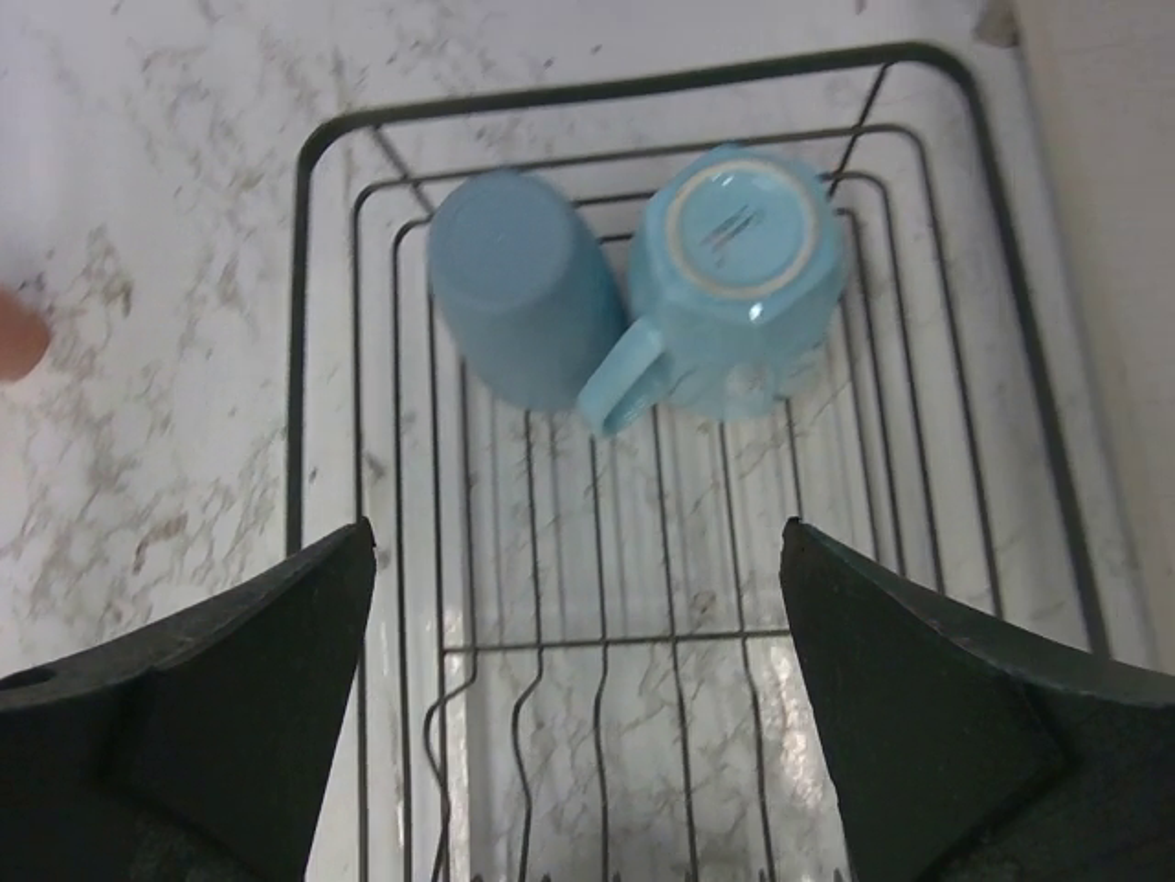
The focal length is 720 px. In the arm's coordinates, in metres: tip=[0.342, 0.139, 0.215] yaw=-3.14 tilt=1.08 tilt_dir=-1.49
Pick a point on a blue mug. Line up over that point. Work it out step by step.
Blue mug: at (737, 258)
Where the gripper would land: (638, 570)
Offset right in the picture ≈ 0.042 m
Offset up in the picture ≈ 0.092 m
Picture right, in the arm's axes = (cos(yaw), sin(yaw)) = (cos(-3.14), sin(-3.14)) = (-1.000, -0.002)
Picture up, in the arm's axes = (-sin(yaw), cos(yaw)) = (0.002, -1.000)
Move = offset right × picture right + offset up × picture up = 0.042 × (-1.000, -0.002) + 0.092 × (0.002, -1.000) = (-0.042, -0.092) m
Goal = tip + move = (0.342, 0.139) + (-0.042, -0.092) = (0.300, 0.047) m
Distance to move = √((-0.042)² + (-0.092)²) = 0.101 m
Lined up before moving (within 0.02 m)? 0.101 ≥ 0.02, so no
